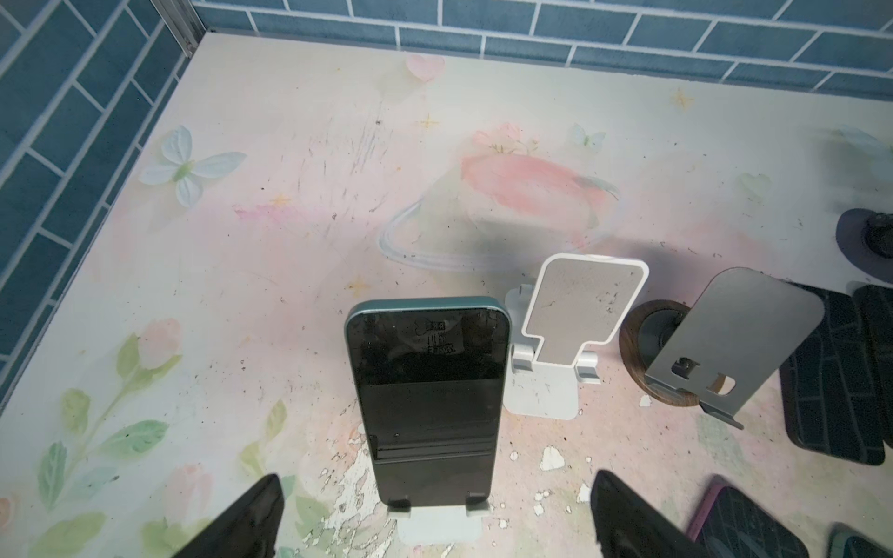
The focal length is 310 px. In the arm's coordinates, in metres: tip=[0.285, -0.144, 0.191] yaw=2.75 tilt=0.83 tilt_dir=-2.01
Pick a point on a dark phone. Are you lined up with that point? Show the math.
Dark phone: at (427, 401)
Spot straight below the gripper: (430, 454)
Offset right in the picture ≈ -0.002 m
Offset up in the picture ≈ 0.023 m
Picture right, in the arm's axes = (cos(yaw), sin(yaw)) = (cos(2.75), sin(2.75)) = (-0.924, 0.382)
Picture up, in the arm's axes = (-sin(yaw), cos(yaw)) = (-0.382, -0.924)
Move = offset right * picture right + offset up * picture up = -0.002 * (-0.924, 0.382) + 0.023 * (-0.382, -0.924) = (-0.007, -0.022) m
New position = tip + move = (0.285, -0.144) + (-0.007, -0.022) = (0.278, -0.166) m
Distance to move = sqrt((-0.007)^2 + (-0.022)^2) = 0.023 m
Lined up (within 0.02 m)? 0.023 >= 0.02, so no
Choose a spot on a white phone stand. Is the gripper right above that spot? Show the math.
White phone stand: at (437, 524)
Spot straight below the gripper: (430, 454)
Offset right in the picture ≈ 0.008 m
Offset up in the picture ≈ -0.053 m
Picture right, in the arm's axes = (cos(yaw), sin(yaw)) = (cos(2.75), sin(2.75)) = (-0.924, 0.382)
Picture up, in the arm's axes = (-sin(yaw), cos(yaw)) = (-0.382, -0.924)
Move = offset right * picture right + offset up * picture up = 0.008 * (-0.924, 0.382) + (-0.053) * (-0.382, -0.924) = (0.013, 0.052) m
New position = tip + move = (0.285, -0.144) + (0.013, 0.052) = (0.298, -0.092) m
Distance to move = sqrt(0.013^2 + 0.052^2) = 0.054 m
Lined up (within 0.02 m)? 0.054 >= 0.02, so no
